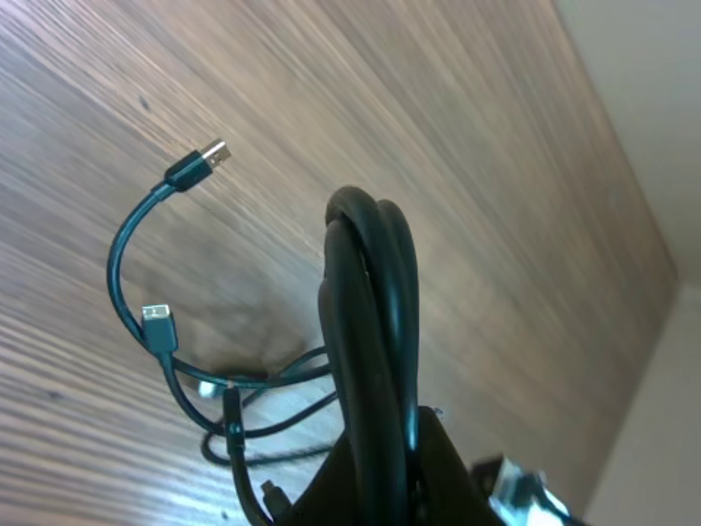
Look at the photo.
(1) What distance is point <211, 54> from the camera at (inches)? Roughly is fine.
Solution: 12
(2) Could you estimate how far point <435, 279> is from the camera (inches)? Roughly is fine.
Solution: 18
(3) Tell me the distance between the camera and point <593, 437>. (Unit: inches) Roughly is fine.
Solution: 28
